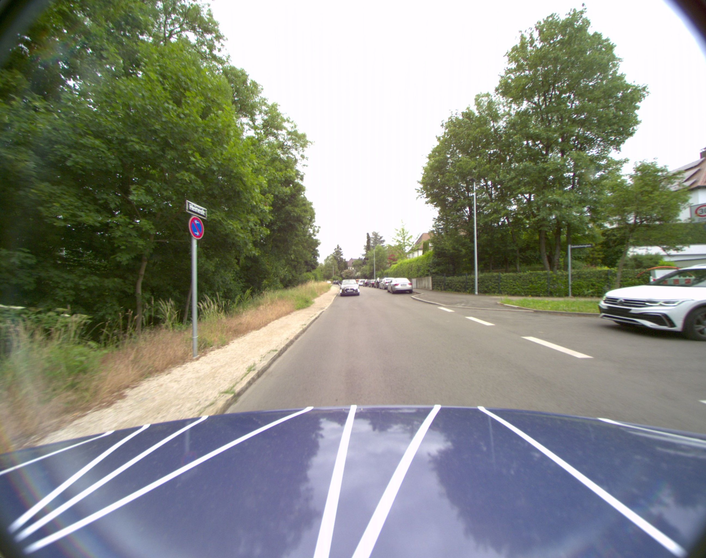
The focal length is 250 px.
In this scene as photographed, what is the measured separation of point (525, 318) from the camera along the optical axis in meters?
9.00

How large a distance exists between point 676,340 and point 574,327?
1902 mm

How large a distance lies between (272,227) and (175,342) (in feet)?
50.5

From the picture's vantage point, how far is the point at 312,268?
48.8m

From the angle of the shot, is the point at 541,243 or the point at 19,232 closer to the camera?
the point at 19,232

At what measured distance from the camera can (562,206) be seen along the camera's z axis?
1561cm

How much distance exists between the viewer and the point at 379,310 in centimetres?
1267

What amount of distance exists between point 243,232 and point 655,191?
1456 centimetres

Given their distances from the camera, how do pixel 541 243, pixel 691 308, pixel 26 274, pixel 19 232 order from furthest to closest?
pixel 541 243, pixel 19 232, pixel 26 274, pixel 691 308

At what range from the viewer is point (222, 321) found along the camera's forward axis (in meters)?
7.33

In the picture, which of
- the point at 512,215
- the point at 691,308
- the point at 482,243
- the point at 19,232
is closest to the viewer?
the point at 691,308

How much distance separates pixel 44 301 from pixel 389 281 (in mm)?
26223

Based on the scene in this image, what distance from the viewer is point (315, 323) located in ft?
30.7

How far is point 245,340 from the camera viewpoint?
6567 mm

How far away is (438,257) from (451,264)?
5.61 ft

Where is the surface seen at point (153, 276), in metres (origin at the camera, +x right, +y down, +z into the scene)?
(-7.86, -0.18, 9.72)

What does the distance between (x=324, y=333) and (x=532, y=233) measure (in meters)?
20.8

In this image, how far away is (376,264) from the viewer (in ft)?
195

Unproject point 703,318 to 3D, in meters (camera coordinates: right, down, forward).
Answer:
(7.16, 0.76, 5.08)

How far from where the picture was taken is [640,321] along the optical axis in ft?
18.5

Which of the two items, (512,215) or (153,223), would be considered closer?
(153,223)

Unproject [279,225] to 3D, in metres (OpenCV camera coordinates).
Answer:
(-5.57, -4.17, 18.46)

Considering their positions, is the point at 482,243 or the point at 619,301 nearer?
the point at 619,301
